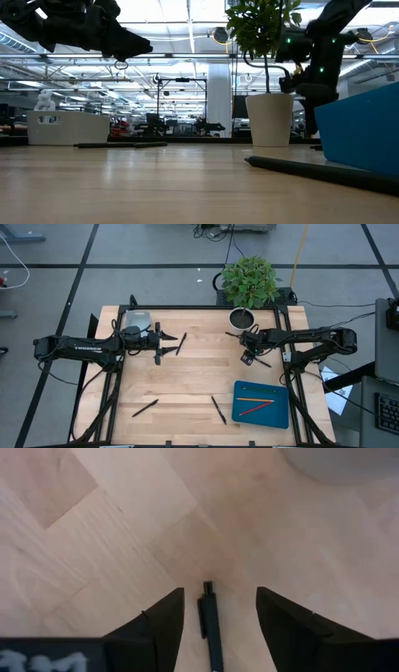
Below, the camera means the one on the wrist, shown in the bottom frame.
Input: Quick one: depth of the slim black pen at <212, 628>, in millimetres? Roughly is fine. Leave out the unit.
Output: 141
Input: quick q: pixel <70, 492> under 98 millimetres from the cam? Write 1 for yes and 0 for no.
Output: 0
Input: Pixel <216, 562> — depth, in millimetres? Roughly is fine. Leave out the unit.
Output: 139
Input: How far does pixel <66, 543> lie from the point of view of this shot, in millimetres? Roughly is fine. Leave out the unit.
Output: 135
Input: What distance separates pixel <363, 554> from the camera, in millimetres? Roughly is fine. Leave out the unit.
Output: 142
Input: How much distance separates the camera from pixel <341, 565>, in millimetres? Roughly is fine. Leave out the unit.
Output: 142
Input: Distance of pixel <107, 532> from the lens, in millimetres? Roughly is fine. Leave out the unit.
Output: 135
